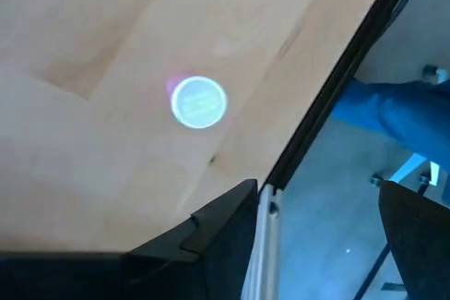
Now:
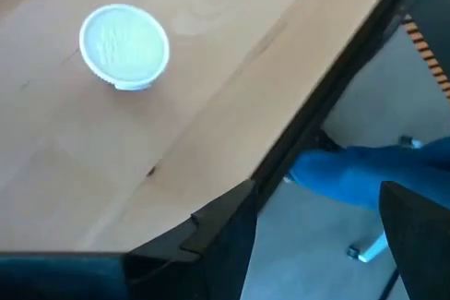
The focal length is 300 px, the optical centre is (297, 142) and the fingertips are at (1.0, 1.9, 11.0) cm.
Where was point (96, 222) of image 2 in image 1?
[180, 198]
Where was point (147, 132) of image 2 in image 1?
[205, 133]
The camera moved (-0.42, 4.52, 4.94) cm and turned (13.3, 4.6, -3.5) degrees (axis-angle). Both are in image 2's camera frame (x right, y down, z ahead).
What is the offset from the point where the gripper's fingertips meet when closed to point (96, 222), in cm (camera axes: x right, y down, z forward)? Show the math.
In image 1: (180, 198)
Lens distortion: small
Corrected for the turn = (180, 198) rotated by (-13.3, -4.6, 3.5) degrees = (135, 269)
Parallax in y = 269 - 222 = 47 px
Pixels from centre = 269 - 142 = 127 px
Depth = (focal length × move down - pixels from centre × move ahead) / parallax = (300 × 4.52 - 127 × 4.94) / 47 = (1356 - 627.38) / 47 = 728.62 / 47 = 15.5 cm
Right of the camera ≈ -10.5 cm
Down from the camera ≈ 4.2 cm
Offset = (right, down, depth) - fingertips = (-10.5, 4.2, 15.5) - (1.0, 1.9, 11.0) = (-11.5, 2.3, 4.5) cm
Would closing now pinch that exact spot? no
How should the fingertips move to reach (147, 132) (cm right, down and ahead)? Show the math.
In image 1: (205, 133)
Lens distortion: small
Corrected for the turn = (205, 133) rotated by (-13.3, -4.6, 3.5) degrees = (174, 198)
Parallax in y = 198 - 132 = 66 px
Pixels from centre = 198 - 142 = 56 px
Depth = (focal length × move down - pixels from centre × move ahead) / parallax = (300 × 4.52 - 56 × 4.94) / 66 = (1356 - 276.64) / 66 = 1079.36 / 66 = 16.4 cm
Right of the camera = (x - centre x) × depth / focal length = (147 - 297) × 16.4 / 300 = -8.2 cm
Down from the camera = (y - centre y) × depth / focal length = (132 - 142) × 16.4 / 300 = -0.5 cm
Offset = (right, down, depth) - fingertips = (-8.2, -0.5, 16.4) - (1.0, 1.9, 11.0) = (-9.2, -2.4, 5.4) cm
Would closing now pinch that exact spot? no
